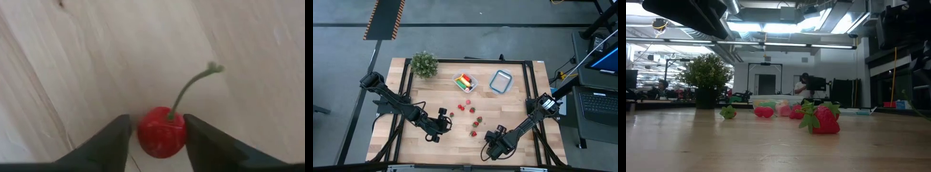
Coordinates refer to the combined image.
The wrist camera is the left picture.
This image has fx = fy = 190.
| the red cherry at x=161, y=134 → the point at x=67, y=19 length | 7.9cm |
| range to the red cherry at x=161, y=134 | 9.0cm |
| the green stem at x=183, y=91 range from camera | 11.2cm |
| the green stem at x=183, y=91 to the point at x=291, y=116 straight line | 6.8cm |
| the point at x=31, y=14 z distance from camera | 10.1cm |
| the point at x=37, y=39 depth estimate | 10.2cm |
